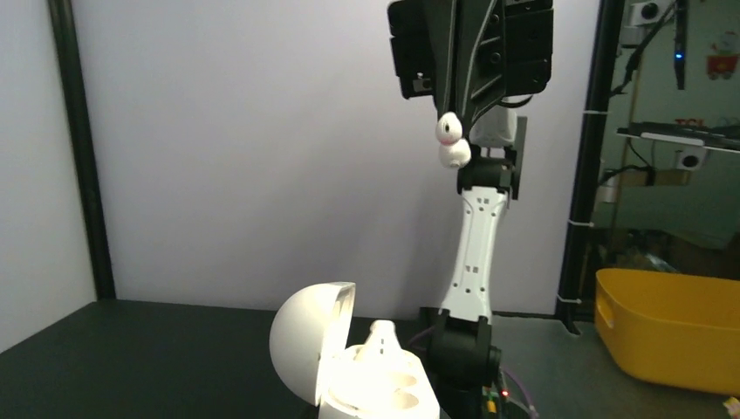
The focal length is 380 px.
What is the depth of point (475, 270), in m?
0.485
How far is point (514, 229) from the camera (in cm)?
76.1
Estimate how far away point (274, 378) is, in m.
0.588
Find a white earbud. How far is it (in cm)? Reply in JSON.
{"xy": [448, 133], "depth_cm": 17.8}
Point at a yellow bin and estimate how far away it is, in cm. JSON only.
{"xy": [671, 353], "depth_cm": 55.4}
